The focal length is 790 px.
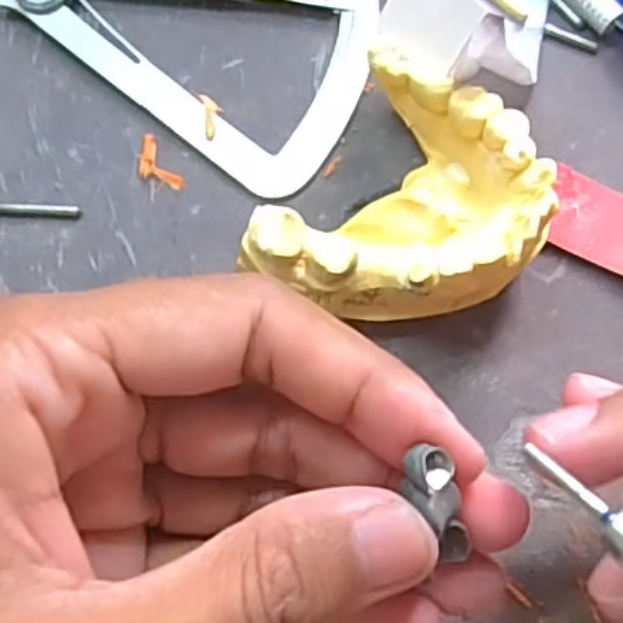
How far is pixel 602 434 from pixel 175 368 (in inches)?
2.69

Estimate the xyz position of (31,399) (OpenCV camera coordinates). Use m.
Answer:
(-0.039, 0.012, 0.116)

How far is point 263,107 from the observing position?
0.639 feet

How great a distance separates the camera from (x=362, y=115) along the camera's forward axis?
0.192 metres

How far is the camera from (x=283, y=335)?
4.96 inches

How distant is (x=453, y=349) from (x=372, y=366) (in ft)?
0.177

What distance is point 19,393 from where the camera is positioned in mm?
115

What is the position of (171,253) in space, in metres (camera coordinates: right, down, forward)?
(-0.031, -0.014, 0.185)

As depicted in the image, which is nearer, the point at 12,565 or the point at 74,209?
the point at 12,565

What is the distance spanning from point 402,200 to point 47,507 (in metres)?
0.096

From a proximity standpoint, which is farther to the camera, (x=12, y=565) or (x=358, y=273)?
(x=358, y=273)

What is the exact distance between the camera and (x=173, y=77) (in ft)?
0.643

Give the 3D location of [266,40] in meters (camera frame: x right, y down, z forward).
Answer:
(-0.011, -0.068, 0.200)

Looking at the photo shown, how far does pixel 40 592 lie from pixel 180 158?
11.0 cm

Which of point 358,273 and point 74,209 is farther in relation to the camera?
point 74,209

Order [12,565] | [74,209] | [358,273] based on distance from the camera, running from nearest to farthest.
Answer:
[12,565]
[358,273]
[74,209]

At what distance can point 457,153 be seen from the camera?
17.8 cm

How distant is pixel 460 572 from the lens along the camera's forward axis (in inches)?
5.55

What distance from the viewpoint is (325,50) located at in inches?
7.76

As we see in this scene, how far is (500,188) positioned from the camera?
169mm

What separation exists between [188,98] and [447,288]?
8.2cm

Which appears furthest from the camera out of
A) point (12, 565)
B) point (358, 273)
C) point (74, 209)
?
point (74, 209)

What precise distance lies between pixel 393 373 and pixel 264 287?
25mm
